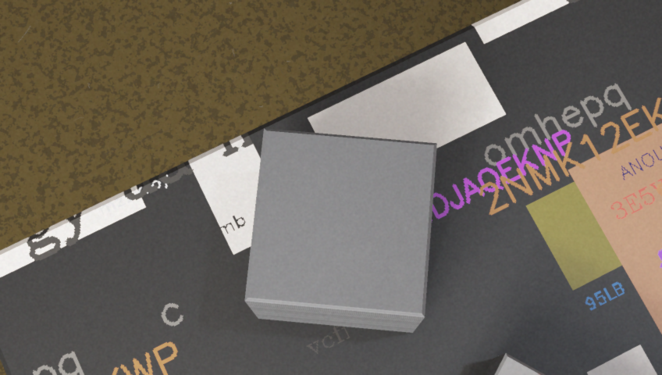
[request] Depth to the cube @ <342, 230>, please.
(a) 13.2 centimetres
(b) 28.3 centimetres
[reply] (b)
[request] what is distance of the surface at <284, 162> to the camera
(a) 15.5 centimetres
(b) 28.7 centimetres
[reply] (b)
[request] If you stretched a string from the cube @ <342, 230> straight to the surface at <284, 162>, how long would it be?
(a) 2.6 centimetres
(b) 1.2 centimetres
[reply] (a)
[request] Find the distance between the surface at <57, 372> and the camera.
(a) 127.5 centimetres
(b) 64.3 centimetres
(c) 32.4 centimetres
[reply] (c)
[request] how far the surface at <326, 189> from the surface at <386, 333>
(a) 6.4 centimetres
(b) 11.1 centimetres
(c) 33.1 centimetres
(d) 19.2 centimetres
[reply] (a)
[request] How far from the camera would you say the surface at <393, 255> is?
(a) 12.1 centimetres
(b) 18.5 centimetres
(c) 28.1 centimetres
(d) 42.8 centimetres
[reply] (c)
